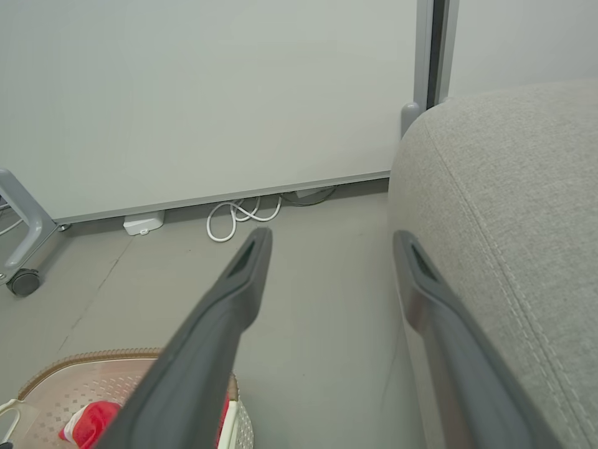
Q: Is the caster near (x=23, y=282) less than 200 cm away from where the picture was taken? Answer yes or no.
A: yes
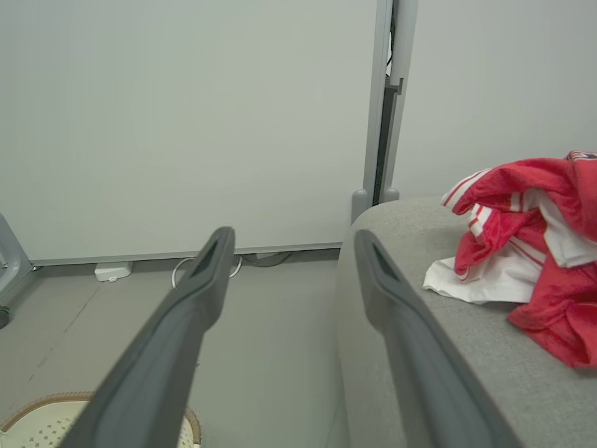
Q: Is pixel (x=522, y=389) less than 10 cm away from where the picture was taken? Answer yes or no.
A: no
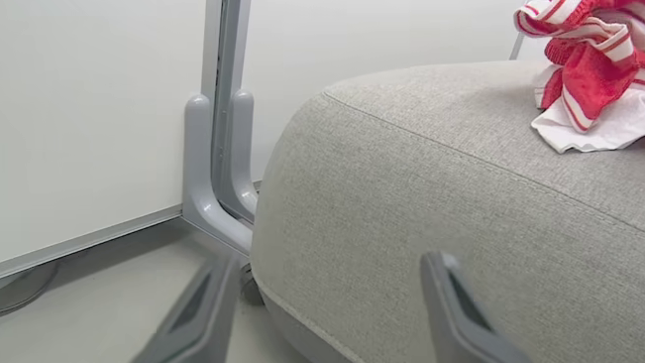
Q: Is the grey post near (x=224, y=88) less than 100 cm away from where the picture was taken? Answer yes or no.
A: yes
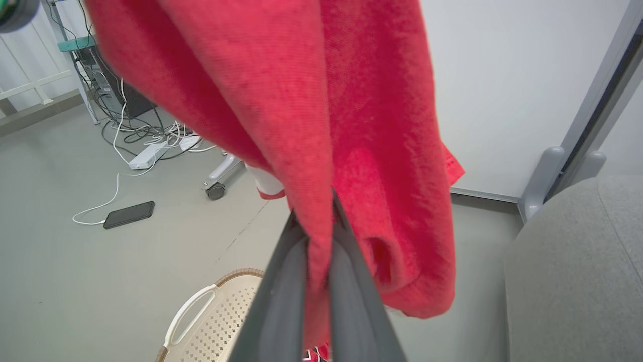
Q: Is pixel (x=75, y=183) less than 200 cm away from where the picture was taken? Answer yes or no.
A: yes
